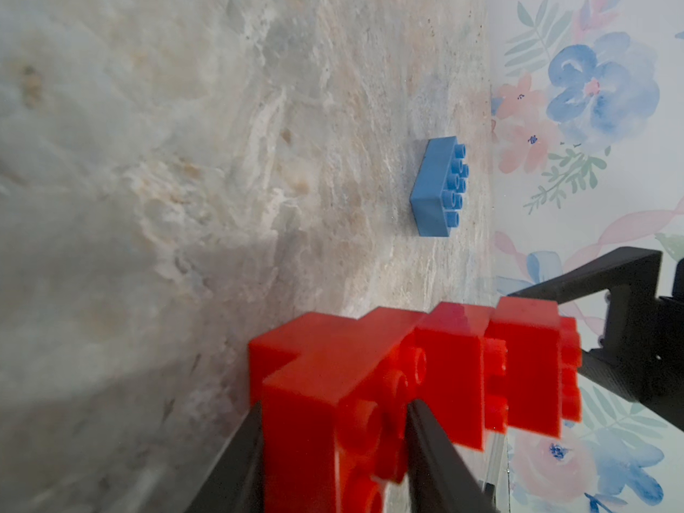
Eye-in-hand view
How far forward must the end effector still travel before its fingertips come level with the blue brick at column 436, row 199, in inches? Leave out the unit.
5.2
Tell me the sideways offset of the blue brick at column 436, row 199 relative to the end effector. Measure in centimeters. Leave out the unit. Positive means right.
5.7
